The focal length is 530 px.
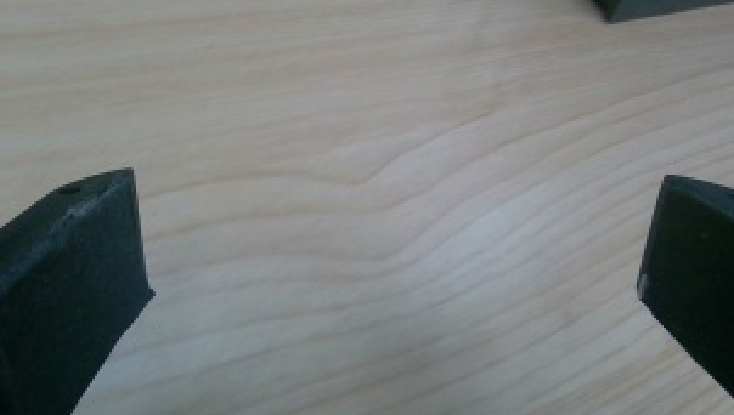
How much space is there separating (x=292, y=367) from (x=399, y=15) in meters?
0.14

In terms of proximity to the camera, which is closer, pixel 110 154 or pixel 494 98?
pixel 110 154

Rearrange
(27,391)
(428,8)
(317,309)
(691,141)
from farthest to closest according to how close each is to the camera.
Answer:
(428,8) → (691,141) → (317,309) → (27,391)

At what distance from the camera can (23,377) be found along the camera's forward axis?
0.199 feet

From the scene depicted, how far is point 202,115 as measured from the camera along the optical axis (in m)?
0.16

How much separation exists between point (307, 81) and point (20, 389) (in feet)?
0.44

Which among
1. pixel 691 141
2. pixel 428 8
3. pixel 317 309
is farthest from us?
pixel 428 8

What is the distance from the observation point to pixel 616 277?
0.15 meters

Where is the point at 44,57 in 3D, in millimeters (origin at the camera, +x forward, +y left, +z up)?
(161, 103, 48)

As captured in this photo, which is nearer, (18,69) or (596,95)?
(18,69)

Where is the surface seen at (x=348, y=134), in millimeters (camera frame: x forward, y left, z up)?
(165, 6, 23)

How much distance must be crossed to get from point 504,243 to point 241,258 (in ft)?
0.24

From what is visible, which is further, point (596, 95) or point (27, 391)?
point (596, 95)

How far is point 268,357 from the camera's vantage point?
0.12 metres

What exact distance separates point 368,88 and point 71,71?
0.10 metres

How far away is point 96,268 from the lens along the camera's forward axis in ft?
0.24

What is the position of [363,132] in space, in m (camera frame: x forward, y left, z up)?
(0.166, 0.001, 0.024)

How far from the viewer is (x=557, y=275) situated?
0.486 ft

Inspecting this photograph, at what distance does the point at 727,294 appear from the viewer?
77mm

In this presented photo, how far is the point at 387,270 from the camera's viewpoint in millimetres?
140

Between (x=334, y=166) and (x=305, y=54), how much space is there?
5.1 centimetres

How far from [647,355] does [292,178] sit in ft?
0.34

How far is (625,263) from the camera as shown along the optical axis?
155 millimetres
